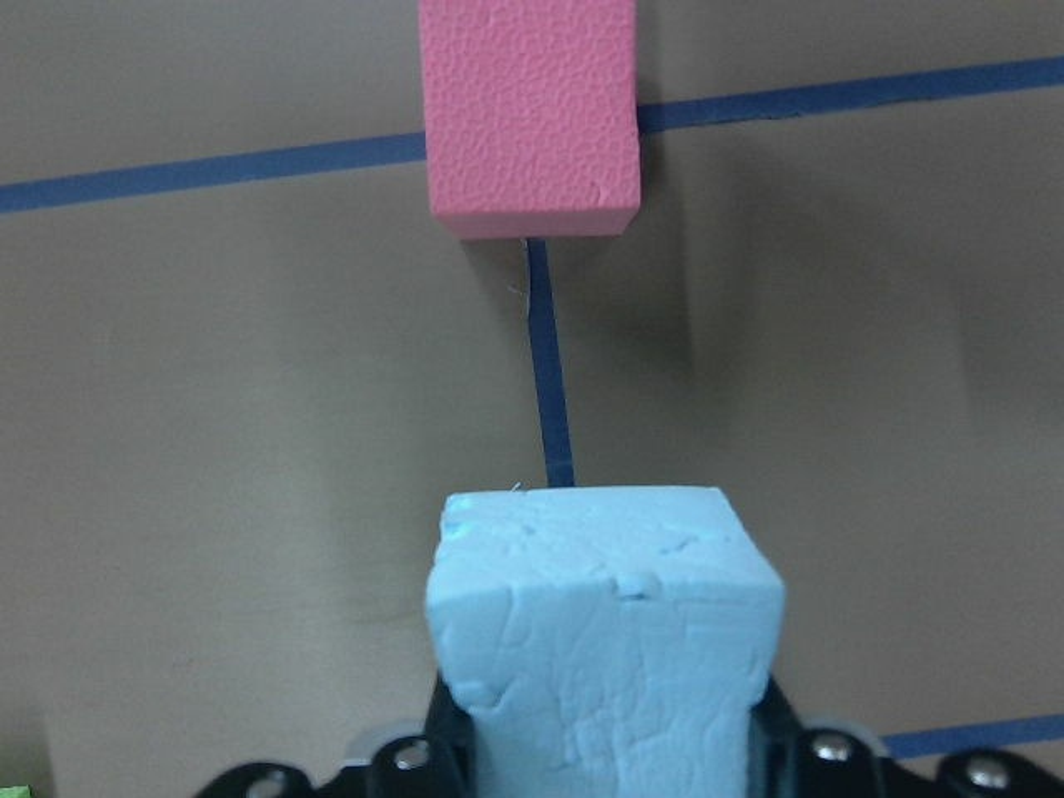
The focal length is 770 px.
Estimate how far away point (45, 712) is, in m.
0.294
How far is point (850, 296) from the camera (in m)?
0.278
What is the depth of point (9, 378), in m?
0.283
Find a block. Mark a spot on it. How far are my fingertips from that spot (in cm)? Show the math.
Where the fingertips would meet: pixel (596, 678), depth ≈ 16.0 cm
Block: pixel (604, 619), depth ≈ 12.7 cm
Forward = object depth - fingertip depth = 12.7 - 16.0 = -3.3 cm
Right of the fingertips ≈ -0.1 cm
Down from the fingertips ≈ -2.2 cm
Total distance = √(forward² + right² + down²) = √((-3.3)² + (-0.1)² + (-2.2)²) = 4.0 cm
